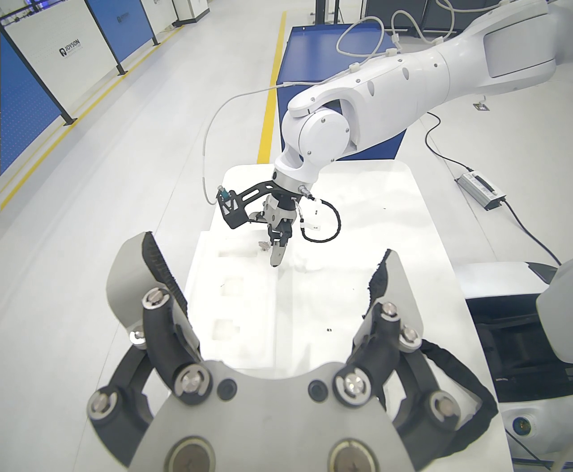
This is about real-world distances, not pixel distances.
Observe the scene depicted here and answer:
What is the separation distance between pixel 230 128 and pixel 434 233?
78.27 inches

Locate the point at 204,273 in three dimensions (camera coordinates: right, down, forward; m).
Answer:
(-0.161, 0.078, 0.494)

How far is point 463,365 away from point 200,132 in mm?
2309

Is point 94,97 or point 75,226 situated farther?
point 94,97

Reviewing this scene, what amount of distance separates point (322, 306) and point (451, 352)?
0.834ft

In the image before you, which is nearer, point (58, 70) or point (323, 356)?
point (323, 356)

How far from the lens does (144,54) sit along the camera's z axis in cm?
376.9

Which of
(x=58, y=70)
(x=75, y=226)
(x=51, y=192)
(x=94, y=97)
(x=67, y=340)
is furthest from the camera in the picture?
(x=94, y=97)

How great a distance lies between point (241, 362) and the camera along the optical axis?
0.377m

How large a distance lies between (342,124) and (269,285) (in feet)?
1.062

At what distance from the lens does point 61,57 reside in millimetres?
2293

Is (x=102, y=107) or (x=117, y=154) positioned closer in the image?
(x=117, y=154)

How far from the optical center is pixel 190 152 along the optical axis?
1.857 meters

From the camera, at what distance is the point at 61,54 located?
2.276 meters

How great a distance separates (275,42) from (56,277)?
409.2 cm

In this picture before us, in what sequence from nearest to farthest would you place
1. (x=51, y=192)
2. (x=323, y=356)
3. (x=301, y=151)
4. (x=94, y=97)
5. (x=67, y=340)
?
(x=301, y=151), (x=323, y=356), (x=67, y=340), (x=51, y=192), (x=94, y=97)

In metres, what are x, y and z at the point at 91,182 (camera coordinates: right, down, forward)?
(-1.584, -0.499, 1.779)

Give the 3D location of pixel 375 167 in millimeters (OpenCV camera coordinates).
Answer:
(324, -231, 677)

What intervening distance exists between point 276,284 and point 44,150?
3.351 meters

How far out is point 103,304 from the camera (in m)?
1.165

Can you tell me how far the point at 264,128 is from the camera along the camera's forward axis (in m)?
1.953

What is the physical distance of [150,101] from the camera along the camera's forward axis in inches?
99.96

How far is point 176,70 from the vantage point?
3.022 m
